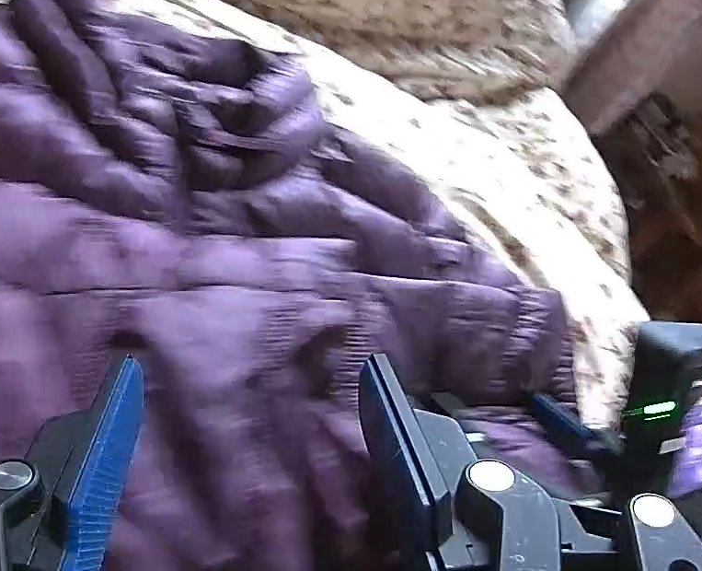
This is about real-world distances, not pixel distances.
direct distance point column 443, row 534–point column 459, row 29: 105cm
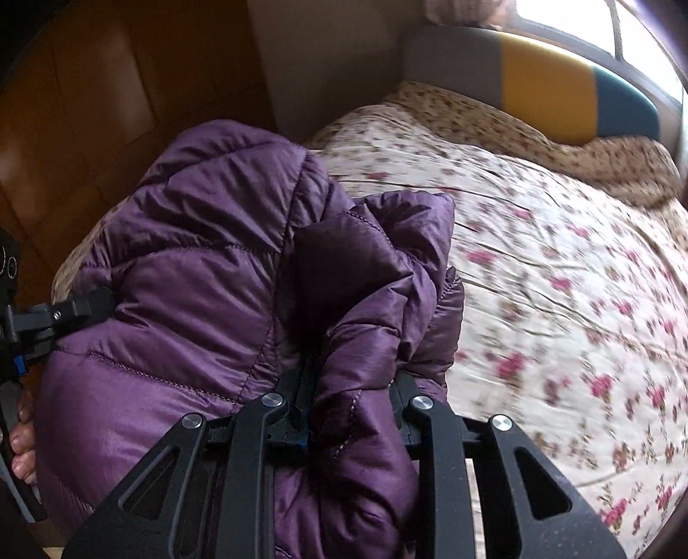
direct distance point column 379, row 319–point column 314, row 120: 164cm
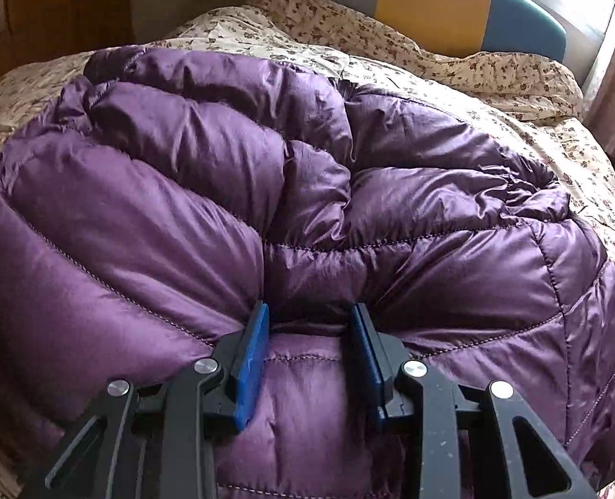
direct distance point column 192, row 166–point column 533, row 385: 17cm
